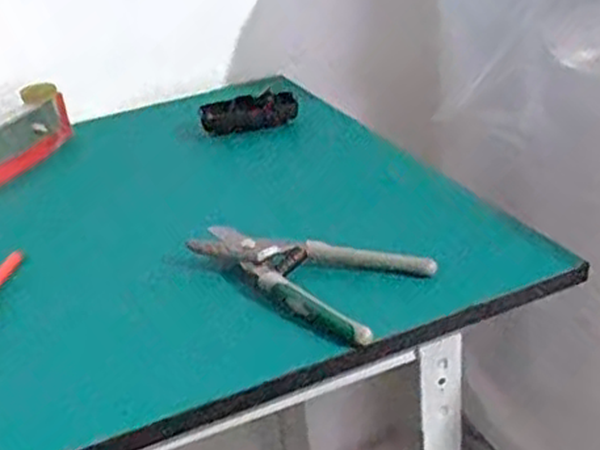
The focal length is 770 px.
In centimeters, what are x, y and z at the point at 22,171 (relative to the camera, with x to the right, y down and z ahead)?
(-30.2, -5.8, 84.9)

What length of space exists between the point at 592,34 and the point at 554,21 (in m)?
0.042

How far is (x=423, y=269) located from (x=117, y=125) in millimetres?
471

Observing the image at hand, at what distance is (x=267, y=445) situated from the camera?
125.6 centimetres

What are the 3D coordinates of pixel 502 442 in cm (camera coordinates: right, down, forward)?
(26.2, 28.2, 97.6)

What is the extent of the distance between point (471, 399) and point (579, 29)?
1.586 feet

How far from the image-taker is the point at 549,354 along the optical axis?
0.895 metres

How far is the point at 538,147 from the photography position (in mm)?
792

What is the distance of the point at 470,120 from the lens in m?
0.863

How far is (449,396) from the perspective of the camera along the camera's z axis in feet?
2.083

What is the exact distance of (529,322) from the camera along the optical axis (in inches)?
35.43

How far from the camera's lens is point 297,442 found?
4.022 feet

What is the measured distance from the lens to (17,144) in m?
0.846

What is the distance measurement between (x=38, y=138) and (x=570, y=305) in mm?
623

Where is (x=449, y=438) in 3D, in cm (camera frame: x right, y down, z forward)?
(13.1, 18.7, 66.1)

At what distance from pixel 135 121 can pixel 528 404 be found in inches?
22.92

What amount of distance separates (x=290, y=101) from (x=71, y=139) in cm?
25.6

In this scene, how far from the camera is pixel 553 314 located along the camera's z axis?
0.876 m
